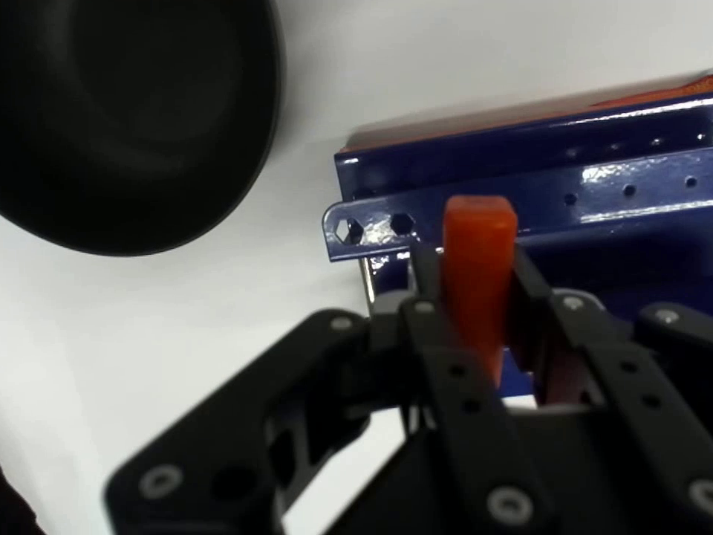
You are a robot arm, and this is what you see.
(1) Please tell me the depth of the spot at pixel (292, 454) as seen from the camera. [inches]
Solution: 4.0
(2) Tell me the distance from the viewpoint to the spot at pixel (219, 443). [inches]
Solution: 3.4
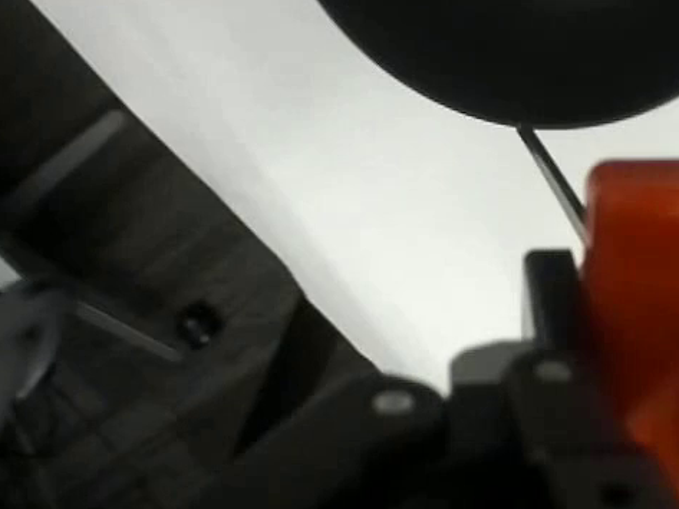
(3) Please tell me the depth of the spot at pixel (246, 197) as seen from the camera. [inches]
Solution: 20.6
(4) Tell me the distance from the viewpoint to the spot at pixel (313, 118). [inches]
Solution: 19.2
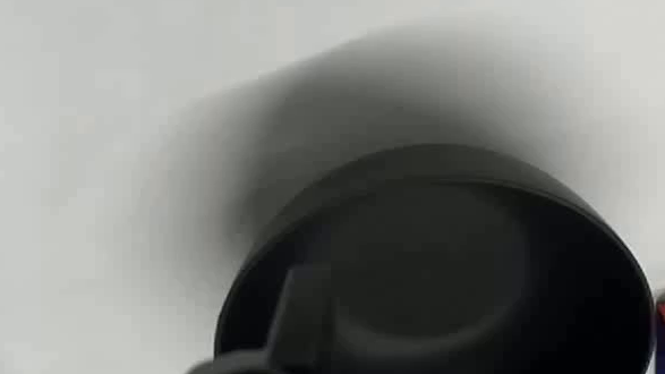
(5) Please tell me the depth of the spot at pixel (305, 237) as seen from the camera. [inches]
Solution: 13.6
(6) Tell me the distance from the viewpoint to the spot at pixel (104, 127). [inches]
Solution: 13.8
